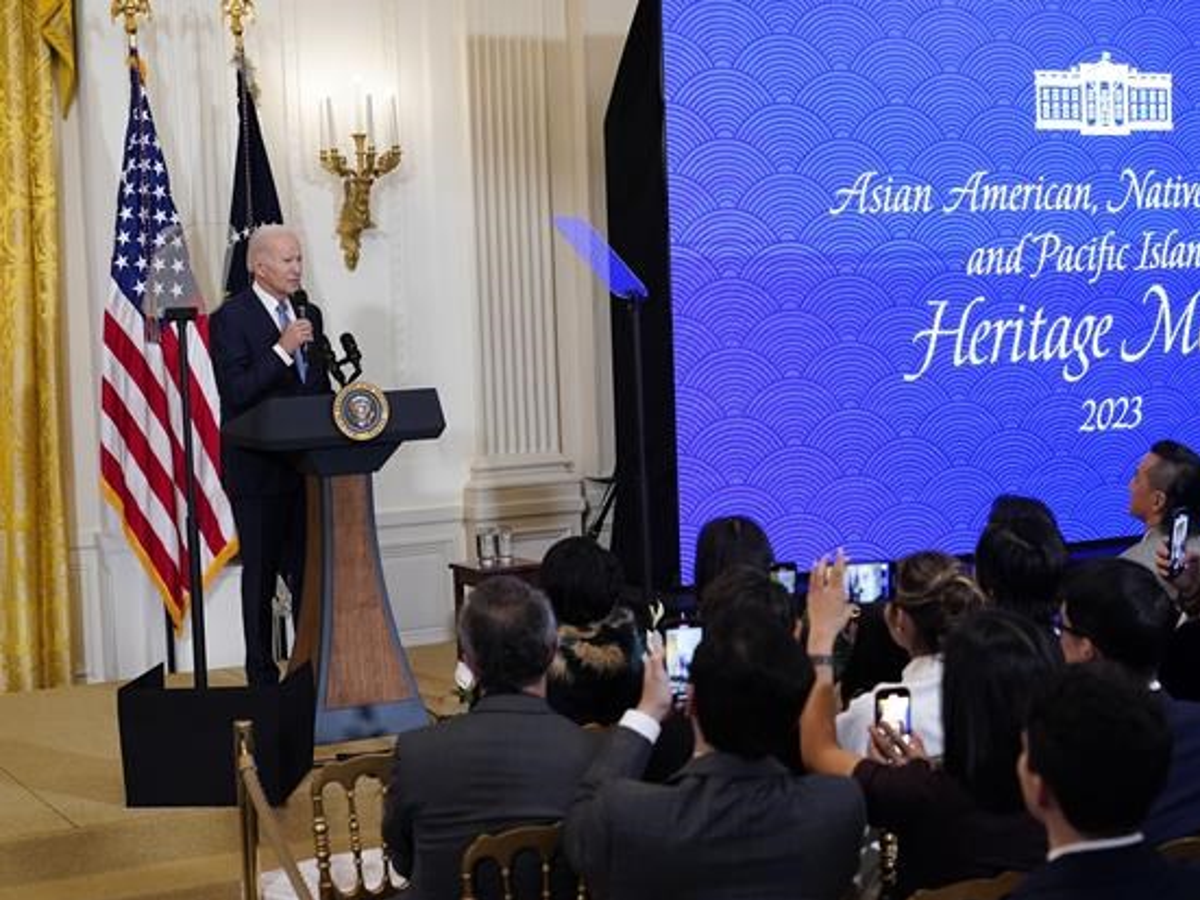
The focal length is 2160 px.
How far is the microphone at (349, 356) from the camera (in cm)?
757.6
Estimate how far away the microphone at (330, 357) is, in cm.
753.4
